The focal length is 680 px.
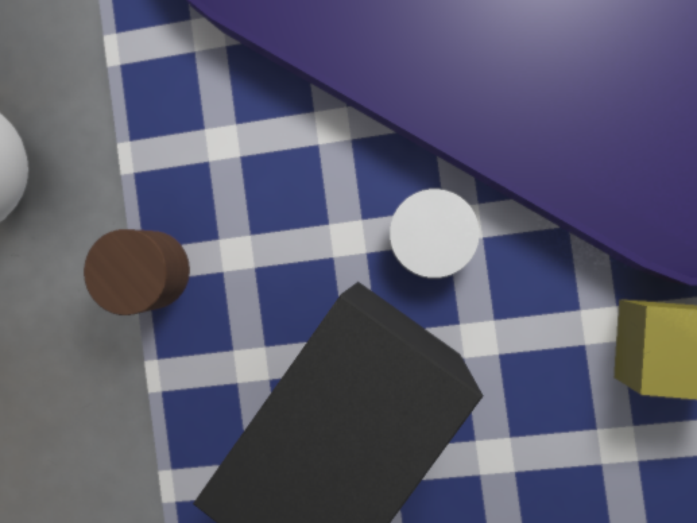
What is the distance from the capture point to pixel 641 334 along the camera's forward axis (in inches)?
9.49

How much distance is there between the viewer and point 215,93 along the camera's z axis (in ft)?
0.913

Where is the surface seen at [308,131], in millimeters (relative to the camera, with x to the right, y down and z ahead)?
(-17, -53, 275)

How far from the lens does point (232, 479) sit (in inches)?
7.87

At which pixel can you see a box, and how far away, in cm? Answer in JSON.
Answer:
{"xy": [341, 438], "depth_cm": 19.7}

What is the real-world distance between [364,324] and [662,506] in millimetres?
155

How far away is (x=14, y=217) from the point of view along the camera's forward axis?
0.289m

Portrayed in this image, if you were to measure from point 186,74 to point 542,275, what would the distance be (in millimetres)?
166

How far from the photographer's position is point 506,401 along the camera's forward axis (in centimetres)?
27.1

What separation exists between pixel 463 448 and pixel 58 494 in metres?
0.174

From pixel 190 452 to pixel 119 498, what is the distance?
0.128 ft

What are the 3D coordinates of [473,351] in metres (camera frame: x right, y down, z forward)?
(0.049, 0.035, 0.272)

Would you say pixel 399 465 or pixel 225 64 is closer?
pixel 399 465

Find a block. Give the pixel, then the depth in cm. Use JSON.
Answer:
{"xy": [678, 349], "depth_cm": 23.6}

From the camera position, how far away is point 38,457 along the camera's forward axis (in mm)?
290

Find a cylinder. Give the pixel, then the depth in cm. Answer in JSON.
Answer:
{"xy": [135, 271], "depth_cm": 25.2}

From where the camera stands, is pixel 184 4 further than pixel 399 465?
Yes

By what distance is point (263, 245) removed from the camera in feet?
0.911

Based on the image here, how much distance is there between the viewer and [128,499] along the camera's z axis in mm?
287

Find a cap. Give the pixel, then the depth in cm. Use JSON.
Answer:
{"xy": [434, 233], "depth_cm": 25.7}
